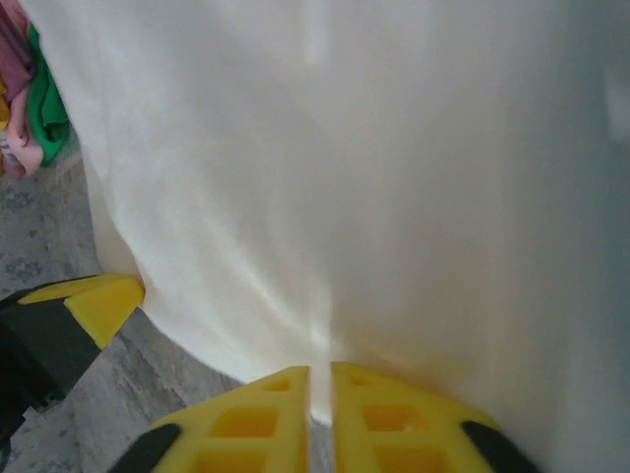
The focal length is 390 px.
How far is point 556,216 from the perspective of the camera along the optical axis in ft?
0.237

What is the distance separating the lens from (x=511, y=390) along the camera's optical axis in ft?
0.254

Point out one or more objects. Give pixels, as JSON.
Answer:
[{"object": "white t-shirt", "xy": [346, 149]}]

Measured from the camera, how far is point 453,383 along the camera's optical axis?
0.277 ft

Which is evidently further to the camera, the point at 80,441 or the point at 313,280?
the point at 80,441

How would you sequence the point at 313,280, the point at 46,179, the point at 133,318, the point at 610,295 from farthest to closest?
1. the point at 46,179
2. the point at 133,318
3. the point at 313,280
4. the point at 610,295

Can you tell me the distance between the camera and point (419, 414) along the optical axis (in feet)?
0.230

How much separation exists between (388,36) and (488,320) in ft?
0.221

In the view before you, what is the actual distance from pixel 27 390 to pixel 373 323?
224mm

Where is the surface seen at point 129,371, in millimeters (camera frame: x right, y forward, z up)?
(-159, 325, -115)

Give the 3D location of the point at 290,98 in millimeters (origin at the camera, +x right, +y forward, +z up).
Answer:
(-7, 106, 38)

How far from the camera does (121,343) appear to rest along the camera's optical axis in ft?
1.091

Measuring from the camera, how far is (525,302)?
0.076 meters

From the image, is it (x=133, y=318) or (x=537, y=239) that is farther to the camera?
(x=133, y=318)

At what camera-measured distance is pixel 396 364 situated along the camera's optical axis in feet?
0.302

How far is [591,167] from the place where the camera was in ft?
0.225

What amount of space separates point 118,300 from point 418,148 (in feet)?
0.686
